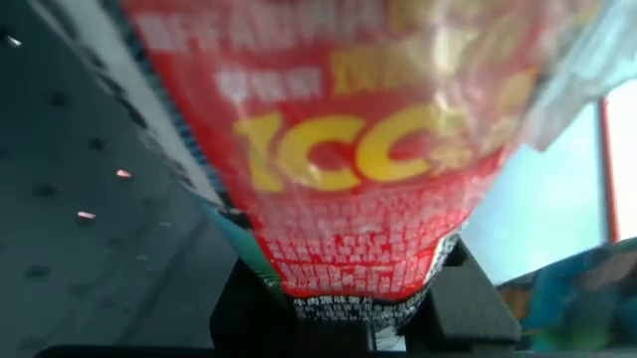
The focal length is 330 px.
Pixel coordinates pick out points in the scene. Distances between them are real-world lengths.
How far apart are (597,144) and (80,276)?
0.435 metres

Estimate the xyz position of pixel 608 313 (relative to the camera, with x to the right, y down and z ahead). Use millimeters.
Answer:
(126, 57, 142)

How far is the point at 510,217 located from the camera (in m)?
0.266

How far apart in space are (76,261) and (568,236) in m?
0.331

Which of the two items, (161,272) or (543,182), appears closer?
(161,272)

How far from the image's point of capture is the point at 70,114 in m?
0.115

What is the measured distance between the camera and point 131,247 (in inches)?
6.88

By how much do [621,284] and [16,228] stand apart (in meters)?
0.244

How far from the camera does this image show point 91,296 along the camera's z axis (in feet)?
0.525

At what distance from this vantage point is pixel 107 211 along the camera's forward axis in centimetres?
14.9

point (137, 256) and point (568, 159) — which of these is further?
point (568, 159)

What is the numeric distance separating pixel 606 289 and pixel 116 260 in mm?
237

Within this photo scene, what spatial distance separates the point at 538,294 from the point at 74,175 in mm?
232

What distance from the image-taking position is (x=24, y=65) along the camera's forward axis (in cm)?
9.7

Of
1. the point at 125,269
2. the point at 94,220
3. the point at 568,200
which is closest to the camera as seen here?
the point at 94,220

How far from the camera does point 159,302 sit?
0.684 ft

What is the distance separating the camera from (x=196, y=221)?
0.231 m

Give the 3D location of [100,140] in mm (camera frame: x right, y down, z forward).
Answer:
(-89, -17, 131)

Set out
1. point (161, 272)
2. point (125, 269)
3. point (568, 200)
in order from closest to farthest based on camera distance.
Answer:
point (125, 269), point (161, 272), point (568, 200)

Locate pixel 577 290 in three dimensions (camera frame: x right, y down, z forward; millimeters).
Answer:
(128, 54, 160)

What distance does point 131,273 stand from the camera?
183mm

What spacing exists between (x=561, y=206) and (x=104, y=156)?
0.330 metres

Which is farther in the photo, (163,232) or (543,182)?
(543,182)
